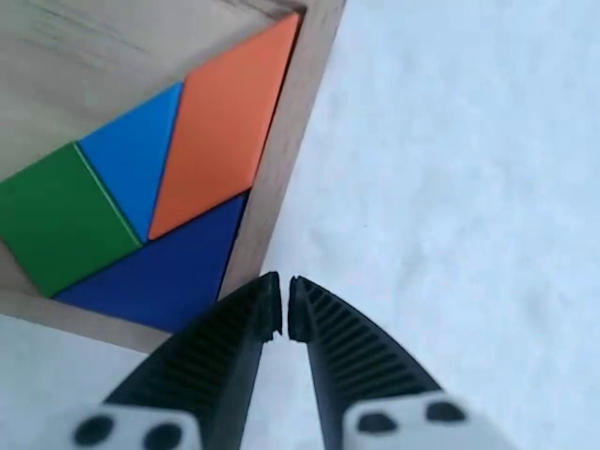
[request] Could you tell me how far apart the point at (476, 224) and the dark blue triangle seen at (165, 272) really are? Answer in metres.
[reply] 0.096 m
[request] The point at (442, 363) — depth? Answer in metres.
[reply] 0.143 m
[request] Identify whichever of the point at (13, 340) and the point at (147, 189) lies farther from the camera.
[reply] the point at (13, 340)
[request] How far away from the viewer does the dark blue triangle seen at (165, 272) sit? Answer in metres.
[reply] 0.123 m
[request] Q: distance between the point at (329, 95) and the point at (13, 340)? Answer in metres.
[reply] 0.130 m
